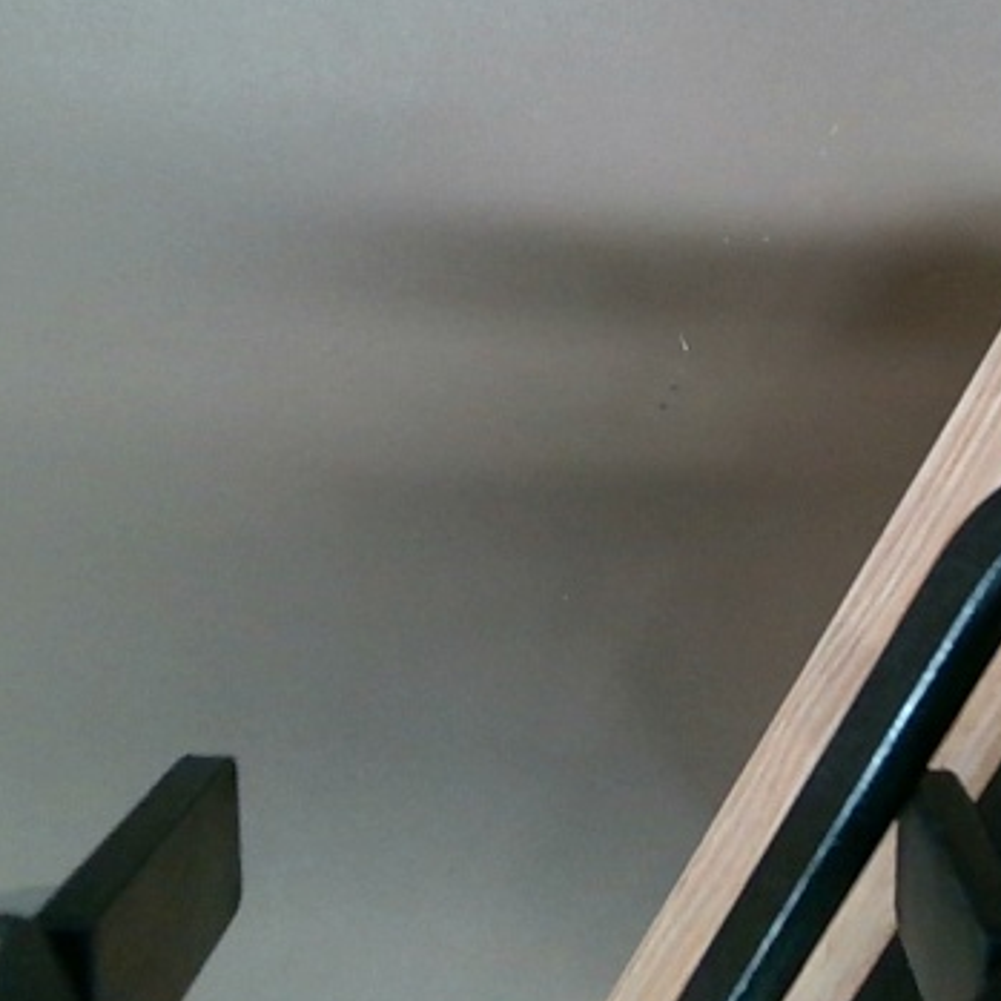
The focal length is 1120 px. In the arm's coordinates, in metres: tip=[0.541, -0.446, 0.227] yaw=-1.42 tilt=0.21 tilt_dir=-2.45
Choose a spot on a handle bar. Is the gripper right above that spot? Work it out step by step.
Handle bar: pixel (919, 724)
Spot straight below the gripper: (523, 298)
Error right in the image ≈ 0.042 m
Error up in the image ≈ 0.020 m (measured parallel to the ground, though from here the point appears below the landing spot)
Image right, in the arm's axes = (cos(yaw), sin(yaw)) = (cos(-1.42), sin(-1.42)) = (0.150, -0.989)
Image up, in the arm's axes = (-sin(yaw), cos(yaw)) = (0.989, 0.150)
Move = error right × image right + error up × image up = 0.042 × (0.150, -0.989) + 0.020 × (0.989, 0.150) = (0.026, -0.039) m
Target = tip + move = (0.541, -0.446) + (0.026, -0.039) = (0.567, -0.485) m
Length of the move = √(0.026² + (-0.039)²) = 0.047 m
Lined up (within 0.02 m)? 0.047 ≥ 0.02, so no
